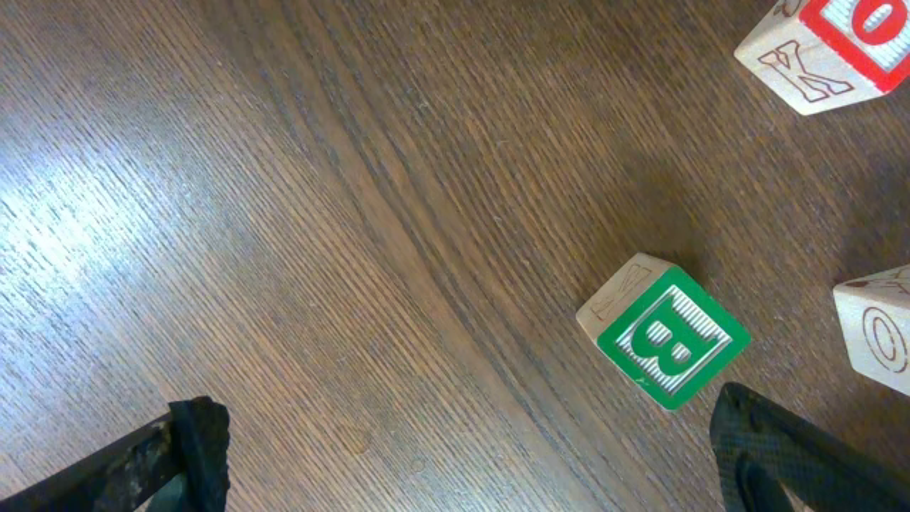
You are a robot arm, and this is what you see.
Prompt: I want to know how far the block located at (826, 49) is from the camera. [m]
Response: Roughly 0.145 m.

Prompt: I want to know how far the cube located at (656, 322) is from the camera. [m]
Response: Roughly 0.157 m.

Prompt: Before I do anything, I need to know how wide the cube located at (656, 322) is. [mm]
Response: Just about 49 mm.

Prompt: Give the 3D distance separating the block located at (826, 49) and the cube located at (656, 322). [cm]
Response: 10.2 cm

